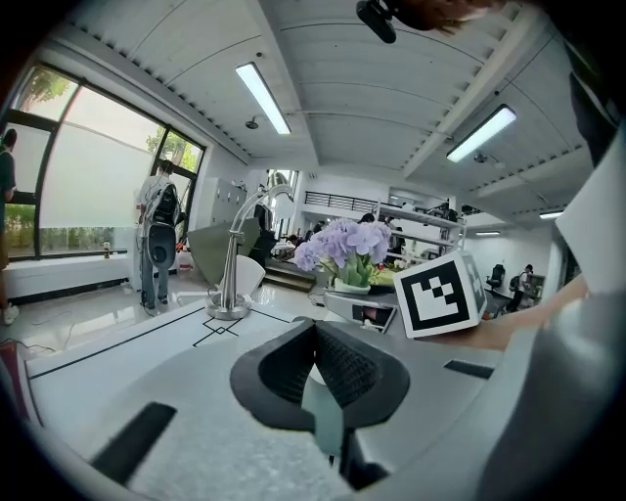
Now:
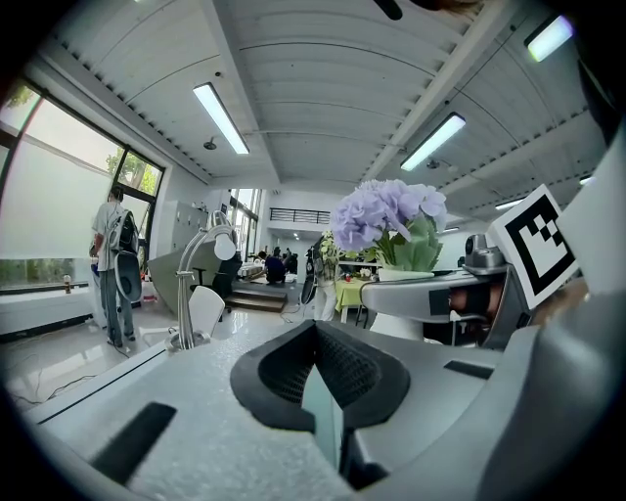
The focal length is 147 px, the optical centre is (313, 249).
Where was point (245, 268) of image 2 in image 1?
[278, 247]
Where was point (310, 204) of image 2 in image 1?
[347, 190]
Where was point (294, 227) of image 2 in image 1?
[328, 212]
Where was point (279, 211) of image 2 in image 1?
[314, 195]
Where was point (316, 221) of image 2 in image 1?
[351, 208]
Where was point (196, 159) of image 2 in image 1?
[236, 138]
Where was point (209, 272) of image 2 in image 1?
[245, 246]
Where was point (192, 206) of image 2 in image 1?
[232, 184]
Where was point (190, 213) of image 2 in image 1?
[229, 191]
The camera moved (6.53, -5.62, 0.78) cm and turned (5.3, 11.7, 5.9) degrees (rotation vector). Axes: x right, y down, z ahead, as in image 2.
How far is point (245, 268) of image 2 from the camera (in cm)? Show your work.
Same point in image 1: (278, 247)
Lens distortion: small
Without the rotation = (278, 247) rotated by (-5.3, -11.7, -5.9) degrees = (245, 267)
Shift in y = 267 - 268 = -1 px, too small to triangulate
Estimated depth ≈ 349.7 cm
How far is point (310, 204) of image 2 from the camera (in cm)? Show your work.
Same point in image 1: (347, 190)
Lens distortion: small
Without the rotation = (347, 190) rotated by (-5.3, -11.7, -5.9) degrees = (311, 205)
Shift in x = 311 - 310 = 1 px, too small to triangulate
Estimated depth ≈ 425.7 cm
